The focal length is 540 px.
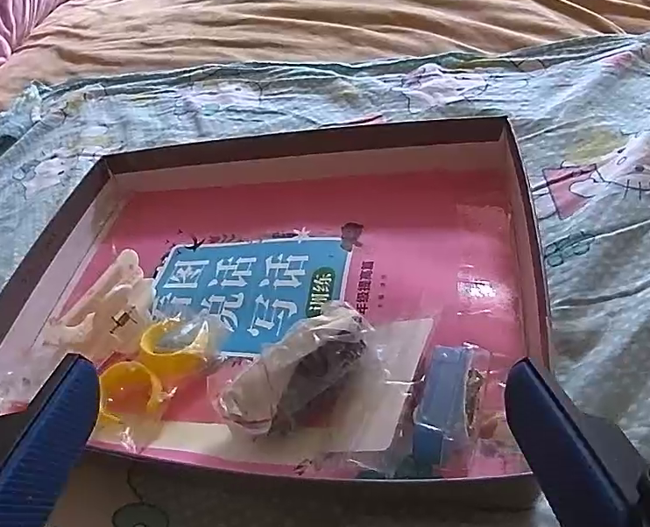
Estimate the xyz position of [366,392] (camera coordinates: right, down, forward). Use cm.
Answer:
(1.8, 5.4, 22.1)

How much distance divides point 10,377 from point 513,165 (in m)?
0.329

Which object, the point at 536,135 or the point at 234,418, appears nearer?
the point at 234,418

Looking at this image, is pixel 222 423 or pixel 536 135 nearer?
pixel 222 423

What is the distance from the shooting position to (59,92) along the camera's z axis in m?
0.620

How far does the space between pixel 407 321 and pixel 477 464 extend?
0.244 feet

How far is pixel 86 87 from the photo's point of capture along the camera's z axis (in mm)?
596

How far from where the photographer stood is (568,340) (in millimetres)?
238

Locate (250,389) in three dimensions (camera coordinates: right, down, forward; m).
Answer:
(-0.032, 0.055, 0.228)

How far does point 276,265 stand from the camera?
311 millimetres

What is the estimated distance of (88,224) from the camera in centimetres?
37.1

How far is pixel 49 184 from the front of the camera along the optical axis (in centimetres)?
45.4

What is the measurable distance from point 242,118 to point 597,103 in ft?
0.966

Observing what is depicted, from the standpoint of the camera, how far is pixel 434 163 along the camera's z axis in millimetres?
342

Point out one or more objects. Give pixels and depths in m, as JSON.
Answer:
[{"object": "dark shallow box", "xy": [424, 255], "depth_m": 0.295}]

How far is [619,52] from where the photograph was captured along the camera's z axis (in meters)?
0.379

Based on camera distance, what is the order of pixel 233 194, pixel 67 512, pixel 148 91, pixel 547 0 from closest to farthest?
pixel 67 512, pixel 233 194, pixel 547 0, pixel 148 91

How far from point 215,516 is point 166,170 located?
25.8cm
